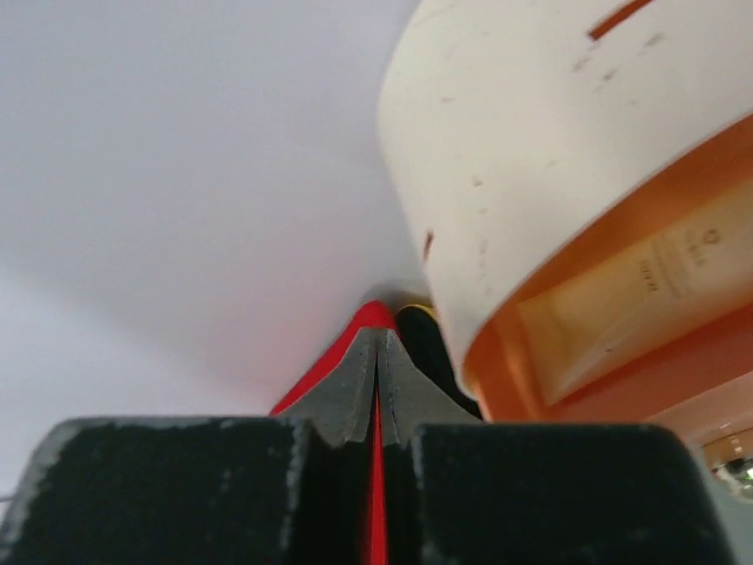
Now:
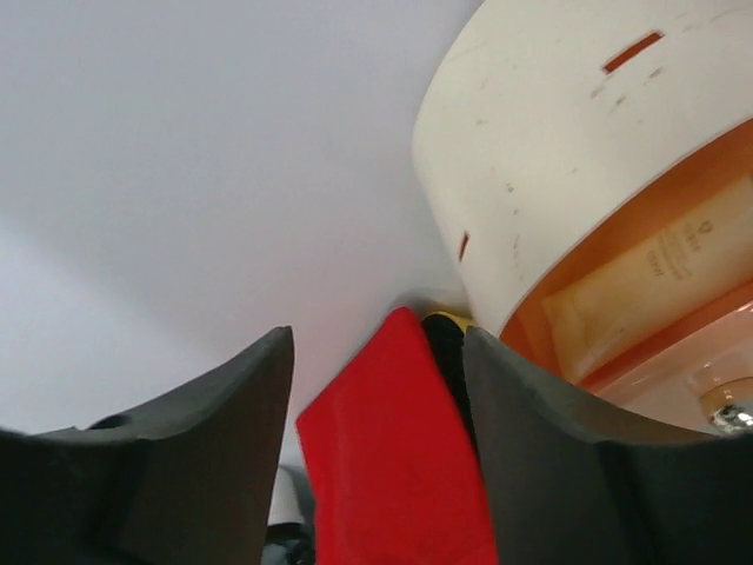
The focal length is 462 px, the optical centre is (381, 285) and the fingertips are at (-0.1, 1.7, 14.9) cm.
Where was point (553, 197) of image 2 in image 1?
[525, 195]
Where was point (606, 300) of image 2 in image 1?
[591, 314]
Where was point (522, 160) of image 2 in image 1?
[492, 148]
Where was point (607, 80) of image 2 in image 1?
[593, 50]
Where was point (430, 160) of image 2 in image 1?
[394, 143]
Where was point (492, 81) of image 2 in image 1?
[460, 51]
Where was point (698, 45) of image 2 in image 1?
[703, 5]
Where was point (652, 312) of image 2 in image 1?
[643, 331]
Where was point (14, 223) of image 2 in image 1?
out of view
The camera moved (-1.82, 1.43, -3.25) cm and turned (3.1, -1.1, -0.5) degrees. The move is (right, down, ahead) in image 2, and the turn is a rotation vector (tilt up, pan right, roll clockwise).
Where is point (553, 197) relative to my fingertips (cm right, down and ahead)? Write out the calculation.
Same point in image 1: (525, 195)
Lens distortion: small
Without the rotation = (525, 195) rotated by (-3.1, 1.1, 0.5) degrees = (534, 222)
Disparity in y = 222 - 197 = 25 px
Pixels from centre = 222 - 285 = -63 px
Depth = (focal length · move down - pixels from centre · move ahead) / disparity = (462 · 1.43 - (-63) · (-3.25)) / 25 = (660.66 - 204.75) / 25 = 455.91 / 25 = 18.2 cm
Right of the camera = (x - centre x) · depth / focal length = (553 - 381) · 18.2 / 462 = 6.8 cm
Down from the camera = (y - centre y) · depth / focal length = (197 - 285) · 18.2 / 462 = -3.5 cm
Offset = (right, down, depth) - fingertips = (6.8, -3.5, 18.2) - (-0.1, 1.7, 14.9) = (6.9, -5.2, 3.3) cm
Between the fingers? no
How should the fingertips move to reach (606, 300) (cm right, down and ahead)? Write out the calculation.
Same point in image 1: (591, 314)
Lens distortion: small
Without the rotation = (591, 314) rotated by (-3.1, 1.1, 0.5) degrees = (603, 341)
Disparity in y = 341 - 300 = 41 px
Pixels from centre = 341 - 285 = 56 px
Depth = (focal length · move down - pixels from centre · move ahead) / disparity = (462 · 1.43 - 56 · (-3.25)) / 41 = (660.66 - (-182)) / 41 = 842.66 / 41 = 20.6 cm
Right of the camera = (x - centre x) · depth / focal length = (606 - 381) · 20.6 / 462 = 10.0 cm
Down from the camera = (y - centre y) · depth / focal length = (300 - 285) · 20.6 / 462 = 0.7 cm
Offset = (right, down, depth) - fingertips = (10.0, 0.7, 20.6) - (-0.1, 1.7, 14.9) = (10.1, -1.0, 5.7) cm
Between the fingers? no
